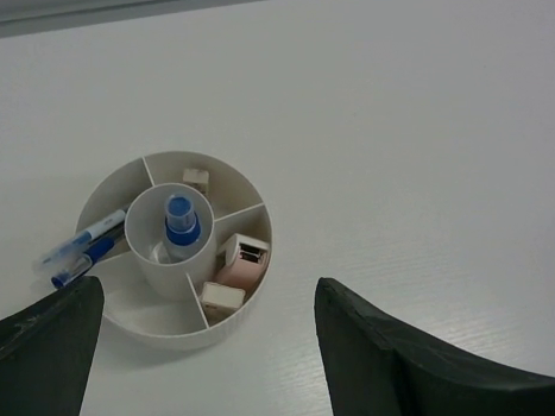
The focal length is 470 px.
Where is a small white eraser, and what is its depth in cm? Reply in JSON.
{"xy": [222, 301], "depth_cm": 33.0}
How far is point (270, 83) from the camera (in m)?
0.510
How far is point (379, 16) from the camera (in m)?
0.549
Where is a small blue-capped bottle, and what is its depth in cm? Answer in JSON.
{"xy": [182, 240], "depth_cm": 30.3}
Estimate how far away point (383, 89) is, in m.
0.506
